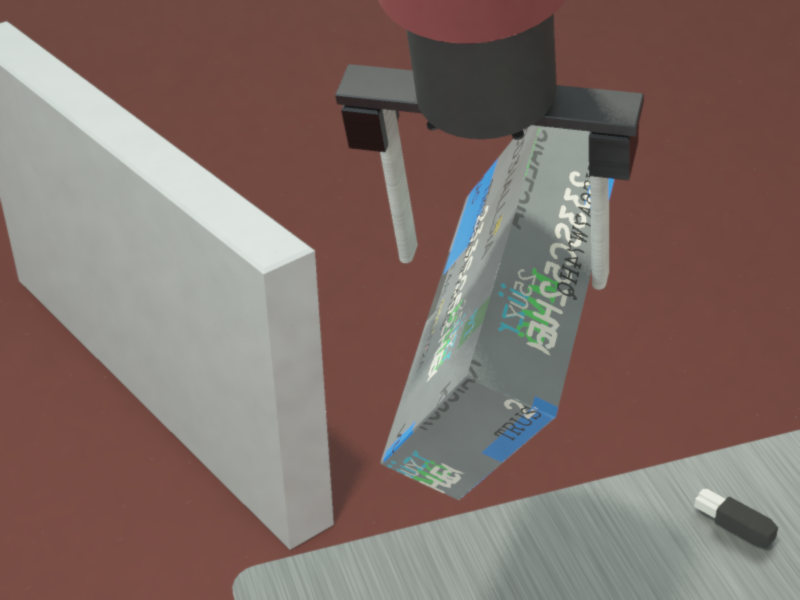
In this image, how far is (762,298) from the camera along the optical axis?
218.8cm

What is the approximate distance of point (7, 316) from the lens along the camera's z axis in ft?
7.187

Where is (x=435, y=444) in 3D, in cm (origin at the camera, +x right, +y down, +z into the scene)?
(1.5, 6.3, 61.6)

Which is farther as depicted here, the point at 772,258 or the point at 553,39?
the point at 772,258

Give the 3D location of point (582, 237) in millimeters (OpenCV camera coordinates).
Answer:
(81, -28, 627)

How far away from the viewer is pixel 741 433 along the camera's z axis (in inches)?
76.47

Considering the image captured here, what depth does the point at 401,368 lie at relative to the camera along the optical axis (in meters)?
2.070

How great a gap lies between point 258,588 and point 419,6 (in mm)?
428

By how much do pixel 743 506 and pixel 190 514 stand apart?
1.123 meters

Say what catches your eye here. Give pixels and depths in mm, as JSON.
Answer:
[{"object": "box", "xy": [500, 316], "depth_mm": 588}]

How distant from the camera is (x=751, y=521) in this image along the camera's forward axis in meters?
0.824

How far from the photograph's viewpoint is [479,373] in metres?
0.570

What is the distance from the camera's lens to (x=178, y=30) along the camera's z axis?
2.982 metres

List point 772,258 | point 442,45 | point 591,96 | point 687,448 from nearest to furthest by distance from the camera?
point 442,45, point 591,96, point 687,448, point 772,258

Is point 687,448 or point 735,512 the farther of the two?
point 687,448

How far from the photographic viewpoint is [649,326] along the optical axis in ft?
7.014

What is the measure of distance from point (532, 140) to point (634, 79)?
218.1 cm

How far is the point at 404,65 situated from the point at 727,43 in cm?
66.4
